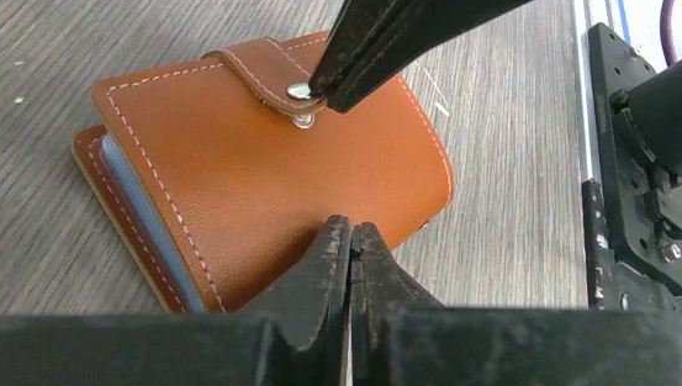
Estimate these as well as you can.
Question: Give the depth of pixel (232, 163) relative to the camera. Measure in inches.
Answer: Looks like 5.4 inches.

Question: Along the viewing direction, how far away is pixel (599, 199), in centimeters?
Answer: The camera is 28.3 centimeters from pixel (599, 199).

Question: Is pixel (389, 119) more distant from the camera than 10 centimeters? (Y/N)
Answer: Y

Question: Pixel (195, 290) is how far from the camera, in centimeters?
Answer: Around 12.3 centimeters.

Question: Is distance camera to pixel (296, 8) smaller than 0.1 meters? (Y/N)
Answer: N

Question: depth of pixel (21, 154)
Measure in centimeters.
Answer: Its depth is about 13.4 centimeters.

